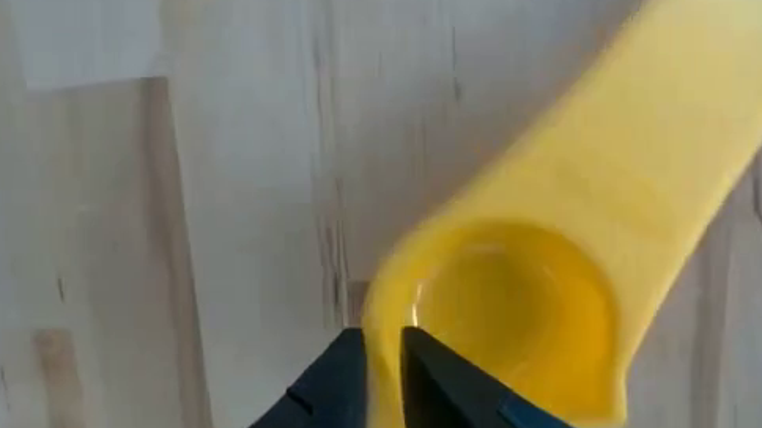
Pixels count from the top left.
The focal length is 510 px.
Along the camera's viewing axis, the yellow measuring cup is 11.3 cm out.
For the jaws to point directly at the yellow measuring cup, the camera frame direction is up.
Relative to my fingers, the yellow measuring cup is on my right.
